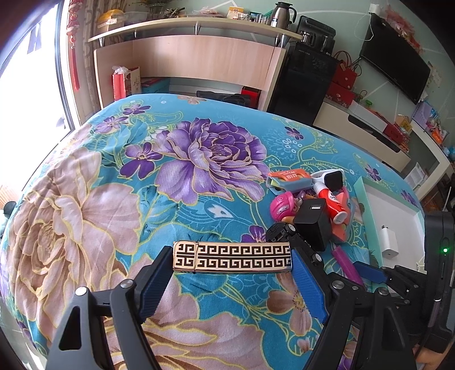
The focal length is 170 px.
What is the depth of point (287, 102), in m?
1.069
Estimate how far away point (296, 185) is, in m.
0.227
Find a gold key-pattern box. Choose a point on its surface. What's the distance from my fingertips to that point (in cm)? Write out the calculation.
Where the fingertips would meet: pixel (230, 246), depth ~ 13.1 cm
Gold key-pattern box: pixel (231, 257), depth ~ 10.8 cm
Forward = object depth - fingertip depth = 10.8 - 13.1 = -2.3 cm
Right of the fingertips ~ 0.1 cm
Down from the fingertips ~ 0.2 cm
Distance = sqrt(forward**2 + right**2 + down**2) = sqrt((-2.3)**2 + 0.1**2 + 0.2**2) = 2.3 cm
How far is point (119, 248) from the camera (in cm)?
15.1
